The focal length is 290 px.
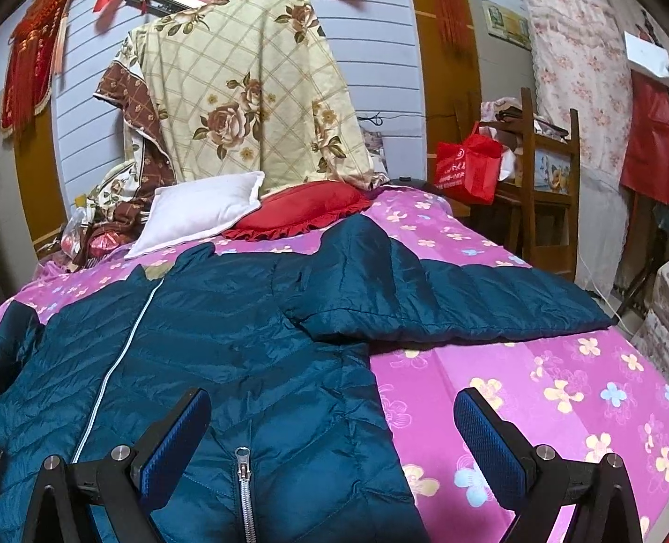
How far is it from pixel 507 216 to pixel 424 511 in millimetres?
1166

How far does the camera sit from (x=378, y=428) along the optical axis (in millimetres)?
182

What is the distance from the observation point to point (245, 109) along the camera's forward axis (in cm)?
92.6

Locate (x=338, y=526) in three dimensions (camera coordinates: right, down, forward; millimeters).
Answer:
(3, 144, 117)

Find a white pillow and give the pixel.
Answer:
(199, 209)

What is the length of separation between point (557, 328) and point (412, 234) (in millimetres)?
395

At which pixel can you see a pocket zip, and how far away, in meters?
(241, 467), 0.157 meters

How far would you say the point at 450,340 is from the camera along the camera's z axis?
0.30 m

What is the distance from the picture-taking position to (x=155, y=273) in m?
0.50

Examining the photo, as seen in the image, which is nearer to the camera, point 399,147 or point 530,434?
point 530,434

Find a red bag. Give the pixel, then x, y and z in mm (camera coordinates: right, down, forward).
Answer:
(465, 163), at (531, -457, 1037)

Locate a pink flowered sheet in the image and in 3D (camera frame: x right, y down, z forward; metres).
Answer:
[536,396], at (0.199, 0.114, 0.210)

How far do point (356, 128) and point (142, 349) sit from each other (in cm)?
90.3

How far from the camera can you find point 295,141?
1064 mm

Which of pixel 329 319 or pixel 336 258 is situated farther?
pixel 336 258

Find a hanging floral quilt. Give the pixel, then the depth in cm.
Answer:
(241, 82), 87.7 cm

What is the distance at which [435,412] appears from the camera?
0.708 ft

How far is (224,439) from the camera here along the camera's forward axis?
177mm

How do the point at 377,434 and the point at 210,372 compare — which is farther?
the point at 210,372

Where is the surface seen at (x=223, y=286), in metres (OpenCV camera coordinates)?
(-0.164, 0.020, 0.405)

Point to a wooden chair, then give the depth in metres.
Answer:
[546, 182], 0.906 metres

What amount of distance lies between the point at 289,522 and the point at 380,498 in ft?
0.19

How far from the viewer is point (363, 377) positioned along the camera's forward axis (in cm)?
22.6
